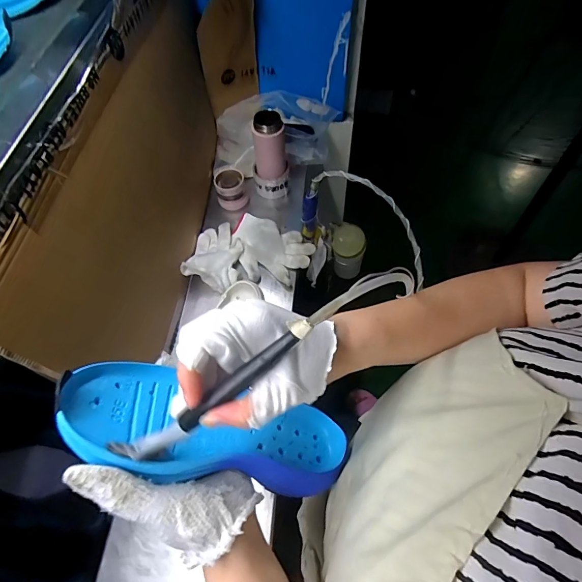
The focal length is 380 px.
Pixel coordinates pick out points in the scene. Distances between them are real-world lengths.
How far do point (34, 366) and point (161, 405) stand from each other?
0.536 feet

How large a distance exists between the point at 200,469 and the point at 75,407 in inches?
3.98

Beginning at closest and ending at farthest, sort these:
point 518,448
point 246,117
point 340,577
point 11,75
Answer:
point 518,448
point 340,577
point 11,75
point 246,117

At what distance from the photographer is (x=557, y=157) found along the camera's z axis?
112.7 centimetres

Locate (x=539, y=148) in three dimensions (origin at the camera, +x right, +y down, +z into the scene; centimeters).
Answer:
(71.7, -41.2, 109.3)

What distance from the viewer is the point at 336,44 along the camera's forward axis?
0.828 metres

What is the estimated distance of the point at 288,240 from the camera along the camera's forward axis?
79.0 cm

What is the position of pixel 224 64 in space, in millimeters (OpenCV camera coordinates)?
(-143, -485, 811)

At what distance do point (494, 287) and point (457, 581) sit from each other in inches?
8.75

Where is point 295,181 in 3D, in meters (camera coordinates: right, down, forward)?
(0.012, -0.268, 0.928)

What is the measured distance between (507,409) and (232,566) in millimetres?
214

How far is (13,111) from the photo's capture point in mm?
370

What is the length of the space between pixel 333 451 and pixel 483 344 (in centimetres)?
16.8

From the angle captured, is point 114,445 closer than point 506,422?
No

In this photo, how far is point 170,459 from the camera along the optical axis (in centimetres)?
27.2

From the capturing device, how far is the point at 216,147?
91.5 cm

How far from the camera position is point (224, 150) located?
930mm

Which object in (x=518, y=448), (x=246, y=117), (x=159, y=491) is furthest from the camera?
(x=246, y=117)

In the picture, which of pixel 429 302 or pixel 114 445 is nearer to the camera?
pixel 114 445

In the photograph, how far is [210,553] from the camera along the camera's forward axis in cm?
26.1

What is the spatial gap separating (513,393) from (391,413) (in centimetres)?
10.5

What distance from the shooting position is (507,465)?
0.192 meters

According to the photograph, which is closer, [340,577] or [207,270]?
[340,577]
